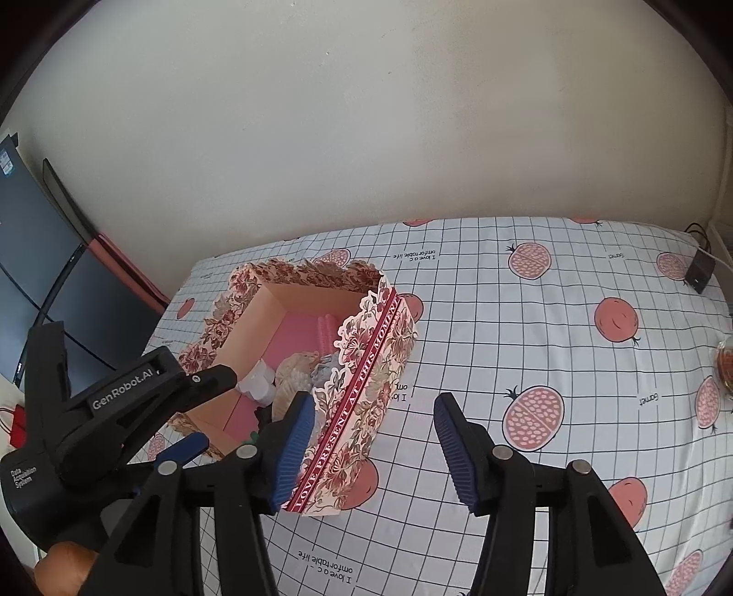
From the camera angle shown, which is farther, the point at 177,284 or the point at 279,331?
the point at 177,284

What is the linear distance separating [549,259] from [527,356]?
0.512 feet

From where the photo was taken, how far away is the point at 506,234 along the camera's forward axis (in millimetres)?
377

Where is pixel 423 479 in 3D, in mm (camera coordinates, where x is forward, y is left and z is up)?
(243, -51, -152)

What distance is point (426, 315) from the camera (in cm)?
35.2

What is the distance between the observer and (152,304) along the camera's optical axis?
4.164ft

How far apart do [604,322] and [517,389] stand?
5.69 inches

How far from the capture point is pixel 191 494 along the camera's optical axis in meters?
0.062

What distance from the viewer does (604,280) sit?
27.5 centimetres

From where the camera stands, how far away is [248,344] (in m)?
0.388

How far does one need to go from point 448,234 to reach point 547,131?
250mm

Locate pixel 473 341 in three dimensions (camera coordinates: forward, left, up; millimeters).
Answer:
(309, -117, -21)

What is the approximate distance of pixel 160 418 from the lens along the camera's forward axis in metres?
0.113

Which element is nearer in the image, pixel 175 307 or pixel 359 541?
pixel 359 541

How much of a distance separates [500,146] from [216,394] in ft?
1.601

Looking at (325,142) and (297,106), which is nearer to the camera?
(297,106)

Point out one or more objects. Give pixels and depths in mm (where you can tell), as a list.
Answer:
- black adapter [699,271]
- plain cream wall [367,115]: 371 mm

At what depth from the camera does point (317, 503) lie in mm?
207
